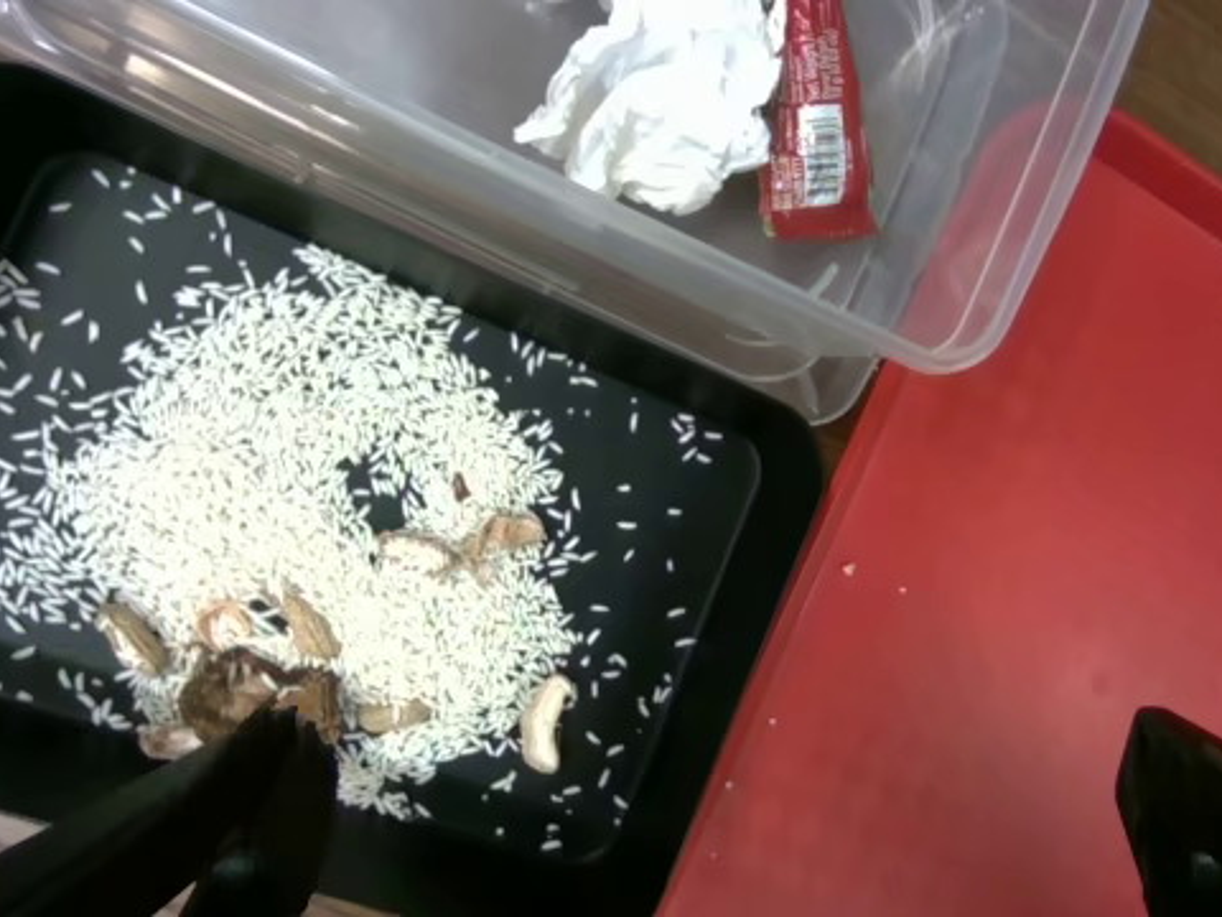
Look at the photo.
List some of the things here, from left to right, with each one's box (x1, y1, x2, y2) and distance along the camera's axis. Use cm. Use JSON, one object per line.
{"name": "dried mushroom piece", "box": [97, 601, 171, 675], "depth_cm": 25.1}
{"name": "dried mushroom piece", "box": [178, 650, 290, 741], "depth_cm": 25.5}
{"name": "dried mushroom piece", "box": [196, 599, 255, 652], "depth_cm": 25.8}
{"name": "dried mushroom piece", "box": [283, 586, 341, 660], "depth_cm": 26.3}
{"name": "dried mushroom piece", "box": [356, 700, 433, 736], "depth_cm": 27.2}
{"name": "dried mushroom piece", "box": [377, 530, 461, 578], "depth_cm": 27.2}
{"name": "dried mushroom piece", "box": [481, 512, 547, 553], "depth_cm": 28.2}
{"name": "crumpled white tissue", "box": [514, 0, 787, 214], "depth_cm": 25.9}
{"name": "dried mushroom piece", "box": [519, 672, 575, 774], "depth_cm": 28.3}
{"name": "red snack wrapper", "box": [761, 0, 878, 239], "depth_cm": 28.1}

